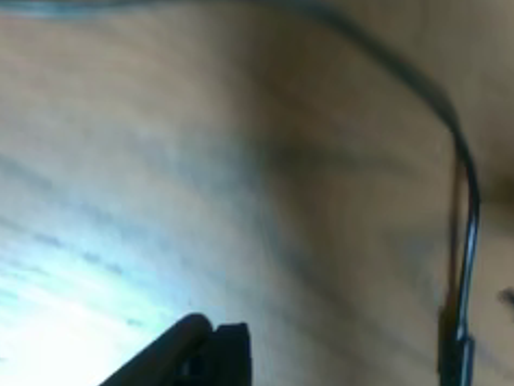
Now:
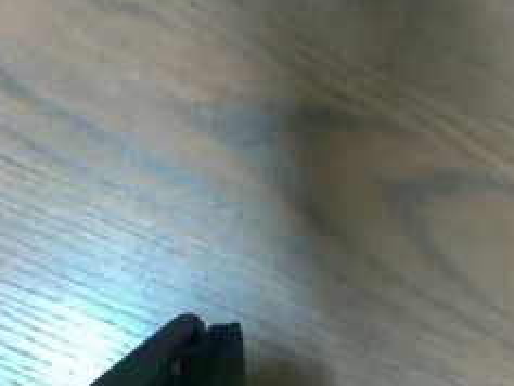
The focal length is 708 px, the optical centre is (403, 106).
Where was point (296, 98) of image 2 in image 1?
[281, 130]
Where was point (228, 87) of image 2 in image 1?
[198, 119]
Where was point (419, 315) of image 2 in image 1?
out of view
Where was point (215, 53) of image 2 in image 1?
[182, 75]
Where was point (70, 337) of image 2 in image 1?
out of view
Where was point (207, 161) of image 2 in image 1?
[172, 211]
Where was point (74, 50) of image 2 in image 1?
[3, 74]
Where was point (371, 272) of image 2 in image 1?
[370, 338]
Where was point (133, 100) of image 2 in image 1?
[79, 137]
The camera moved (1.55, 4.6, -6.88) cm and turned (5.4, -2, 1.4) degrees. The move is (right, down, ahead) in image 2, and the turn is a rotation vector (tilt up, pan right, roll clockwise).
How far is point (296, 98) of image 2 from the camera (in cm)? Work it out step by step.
In image 1: (281, 130)
Lens distortion: small
Corrected for the turn = (281, 130) rotated by (-5.4, 2, -1.4) degrees = (307, 200)
Disparity in y = 200 - 98 = 102 px
Pixels from centre = 200 - 106 = 94 px
Depth = (focal length × move down - pixels from centre × move ahead) / disparity = (708 × 4.6 - 94 × (-6.88)) / 102 = (3256.8 - (-646.72)) / 102 = 3903.52 / 102 = 38.3 cm
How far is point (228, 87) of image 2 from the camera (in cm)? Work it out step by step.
In image 1: (198, 119)
Lens distortion: small
Corrected for the turn = (198, 119) rotated by (-5.4, 2, -1.4) degrees = (224, 190)
Disparity in y = 190 - 87 = 103 px
Pixels from centre = 190 - 106 = 84 px
Depth = (focal length × move down - pixels from centre × move ahead) / disparity = (708 × 4.6 - 84 × (-6.88)) / 103 = (3256.8 - (-577.92)) / 103 = 3834.72 / 103 = 37.2 cm
